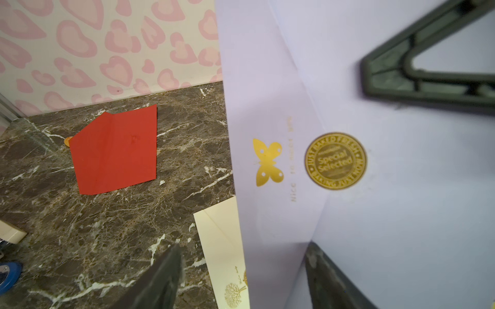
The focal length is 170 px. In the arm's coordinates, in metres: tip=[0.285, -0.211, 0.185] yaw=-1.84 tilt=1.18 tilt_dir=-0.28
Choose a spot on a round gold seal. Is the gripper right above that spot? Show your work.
Round gold seal: pixel (336, 155)
Spot straight below the gripper: (242, 251)
Error right in the picture ≈ 0.040 m
Error up in the picture ≈ 0.025 m
Picture right, in the arm's axes = (cos(yaw), sin(yaw)) = (cos(-1.84), sin(-1.84)) = (-0.266, -0.964)
Picture up, in the arm's axes = (-sin(yaw), cos(yaw)) = (0.964, -0.266)
Move = error right * picture right + error up * picture up = 0.040 * (-0.266, -0.964) + 0.025 * (0.964, -0.266) = (0.013, -0.045) m
New position = tip + move = (0.285, -0.211) + (0.013, -0.045) = (0.298, -0.256) m
Length of the move = sqrt(0.013^2 + (-0.045)^2) = 0.047 m
Lined up (within 0.02 m)? 0.047 >= 0.02, so no
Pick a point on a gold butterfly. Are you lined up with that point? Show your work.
Gold butterfly: pixel (267, 153)
Spot straight below the gripper: (242, 251)
Error right in the picture ≈ 0.011 m
Error up in the picture ≈ 0.031 m
Picture right, in the arm's axes = (cos(yaw), sin(yaw)) = (cos(-1.84), sin(-1.84)) = (-0.266, -0.964)
Picture up, in the arm's axes = (-sin(yaw), cos(yaw)) = (0.964, -0.266)
Move = error right * picture right + error up * picture up = 0.011 * (-0.266, -0.964) + 0.031 * (0.964, -0.266) = (0.027, -0.019) m
New position = tip + move = (0.285, -0.211) + (0.027, -0.019) = (0.312, -0.230) m
Length of the move = sqrt(0.027^2 + (-0.019)^2) = 0.033 m
Lined up (within 0.02 m)? 0.033 >= 0.02, so no
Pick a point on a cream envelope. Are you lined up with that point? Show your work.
Cream envelope: pixel (217, 220)
Spot straight below the gripper: (242, 251)
Error right in the picture ≈ -0.035 m
Error up in the picture ≈ 0.081 m
Picture right, in the arm's axes = (cos(yaw), sin(yaw)) = (cos(-1.84), sin(-1.84)) = (-0.266, -0.964)
Picture up, in the arm's axes = (-sin(yaw), cos(yaw)) = (0.964, -0.266)
Move = error right * picture right + error up * picture up = -0.035 * (-0.266, -0.964) + 0.081 * (0.964, -0.266) = (0.087, 0.012) m
New position = tip + move = (0.285, -0.211) + (0.087, 0.012) = (0.372, -0.199) m
Length of the move = sqrt(0.087^2 + 0.012^2) = 0.088 m
Lined up (within 0.02 m)? 0.088 >= 0.02, so no
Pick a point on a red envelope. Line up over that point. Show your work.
Red envelope: pixel (114, 146)
Spot straight below the gripper: (242, 251)
Error right in the picture ≈ -0.267 m
Error up in the picture ≈ 0.226 m
Picture right, in the arm's axes = (cos(yaw), sin(yaw)) = (cos(-1.84), sin(-1.84)) = (-0.266, -0.964)
Picture up, in the arm's axes = (-sin(yaw), cos(yaw)) = (0.964, -0.266)
Move = error right * picture right + error up * picture up = -0.267 * (-0.266, -0.964) + 0.226 * (0.964, -0.266) = (0.289, 0.197) m
New position = tip + move = (0.285, -0.211) + (0.289, 0.197) = (0.574, -0.014) m
Length of the move = sqrt(0.289^2 + 0.197^2) = 0.350 m
Lined up already (within 0.02 m)? 0.350 >= 0.02, so no
